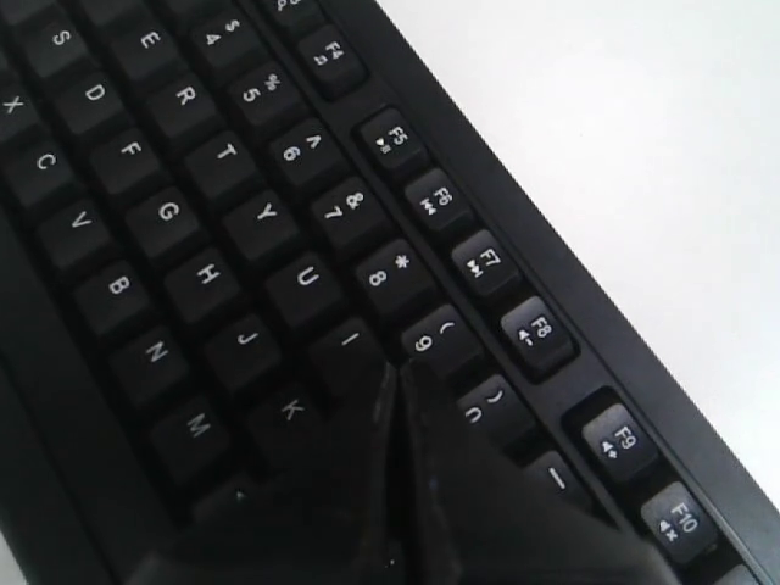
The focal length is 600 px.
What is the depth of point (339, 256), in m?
0.141
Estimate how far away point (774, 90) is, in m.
0.174
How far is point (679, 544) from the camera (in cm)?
12.2
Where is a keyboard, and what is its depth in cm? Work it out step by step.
Location: (241, 219)
Opposite edges: (134, 457), (489, 217)
Apparent size = sqrt((489 - 134)**2 + (457 - 217)**2) = 429 px
Physical size ~ 9.5 cm
Depth = focal length * physical size / apparent size = 600 * 9.5 / 429 = 13.3 cm
